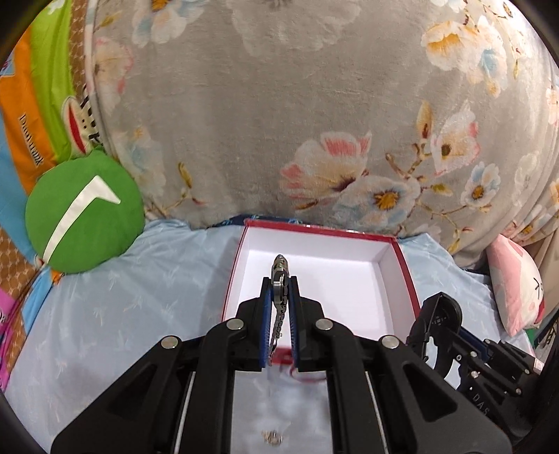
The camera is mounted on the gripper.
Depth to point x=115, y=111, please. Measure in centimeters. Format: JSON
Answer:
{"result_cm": 33.5}
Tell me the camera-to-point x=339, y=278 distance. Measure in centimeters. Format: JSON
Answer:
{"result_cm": 45.0}
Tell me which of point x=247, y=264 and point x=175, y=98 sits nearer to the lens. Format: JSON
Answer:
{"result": "point x=175, y=98"}
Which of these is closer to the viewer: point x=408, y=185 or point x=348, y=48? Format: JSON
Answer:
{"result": "point x=348, y=48"}
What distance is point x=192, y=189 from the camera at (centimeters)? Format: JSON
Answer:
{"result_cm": 47.9}
